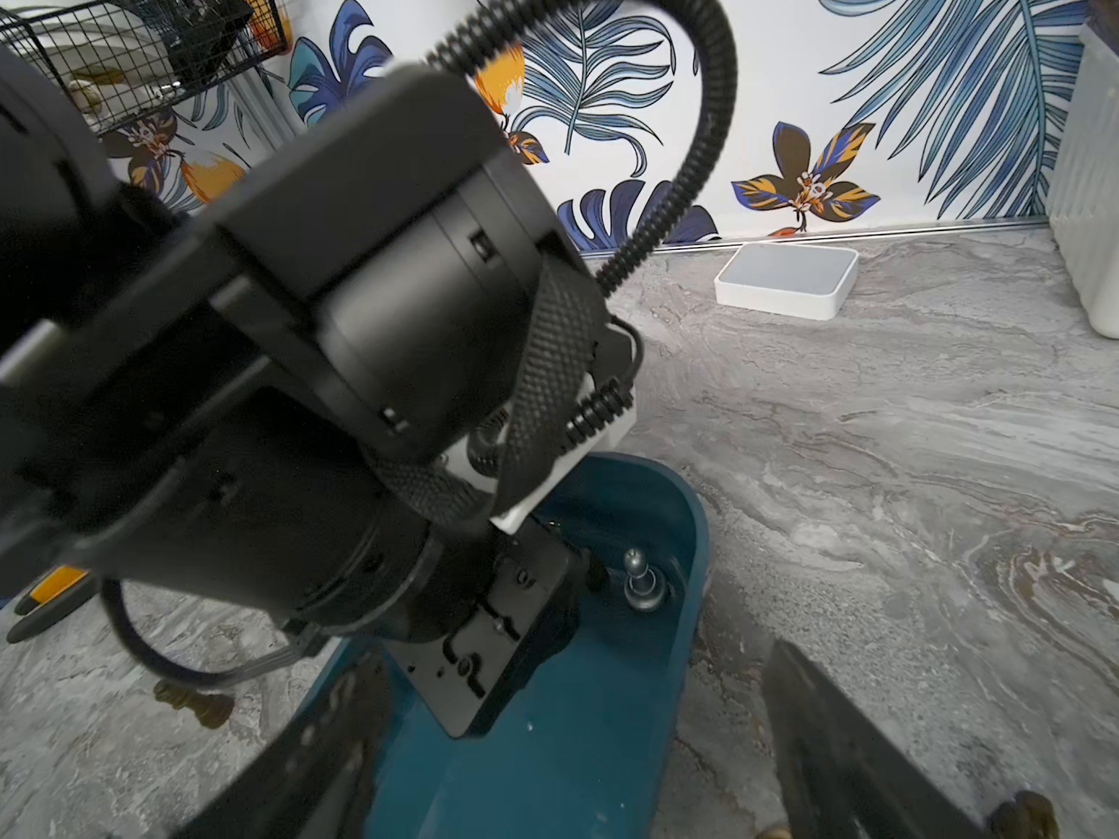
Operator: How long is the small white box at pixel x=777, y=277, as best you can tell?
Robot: 110 millimetres.
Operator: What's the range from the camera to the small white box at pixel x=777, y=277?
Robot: 423 millimetres.
